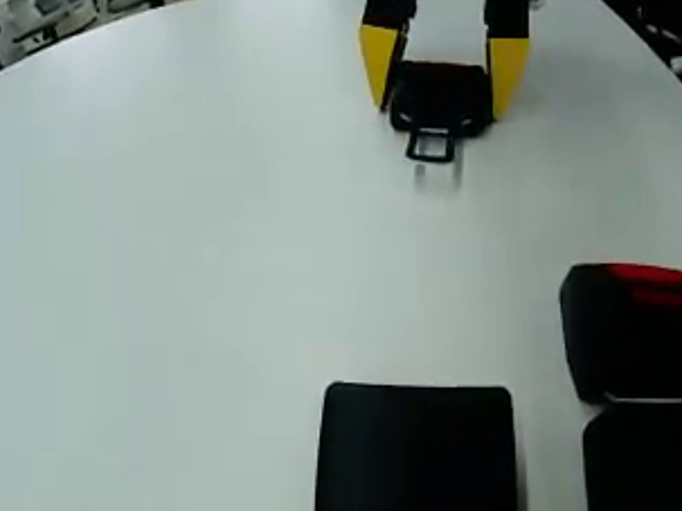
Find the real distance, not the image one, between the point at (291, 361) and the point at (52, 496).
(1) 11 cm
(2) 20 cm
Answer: 1
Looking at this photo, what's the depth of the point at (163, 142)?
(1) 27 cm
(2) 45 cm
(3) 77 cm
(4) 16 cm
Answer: 1
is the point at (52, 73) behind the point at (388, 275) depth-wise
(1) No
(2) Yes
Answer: 2
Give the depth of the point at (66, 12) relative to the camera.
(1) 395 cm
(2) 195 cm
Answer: 2
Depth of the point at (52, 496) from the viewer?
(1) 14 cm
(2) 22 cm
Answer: 1
